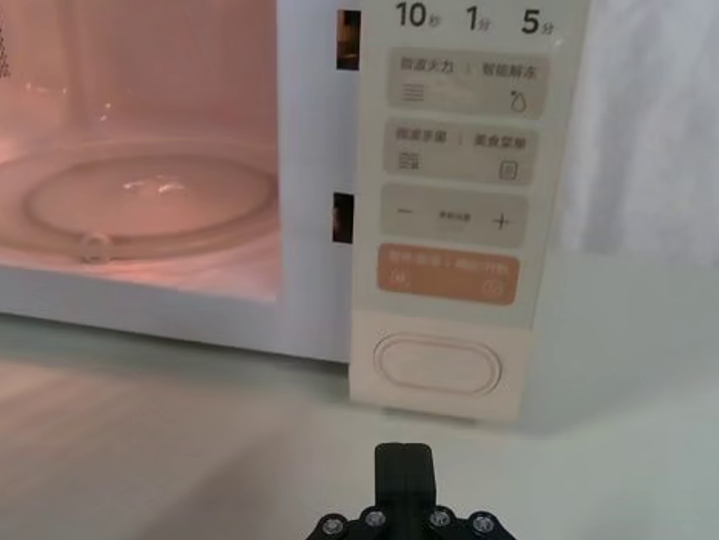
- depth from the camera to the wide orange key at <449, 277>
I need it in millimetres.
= 255
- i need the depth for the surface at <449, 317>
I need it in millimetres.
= 264
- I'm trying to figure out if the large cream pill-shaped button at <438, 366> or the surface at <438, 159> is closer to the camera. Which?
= surface at <438, 159>
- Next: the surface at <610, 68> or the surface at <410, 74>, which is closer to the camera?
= surface at <410, 74>
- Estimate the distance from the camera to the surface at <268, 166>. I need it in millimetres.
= 497
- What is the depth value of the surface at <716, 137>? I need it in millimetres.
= 509
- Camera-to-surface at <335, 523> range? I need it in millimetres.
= 140
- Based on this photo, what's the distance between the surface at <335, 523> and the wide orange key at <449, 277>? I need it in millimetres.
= 135
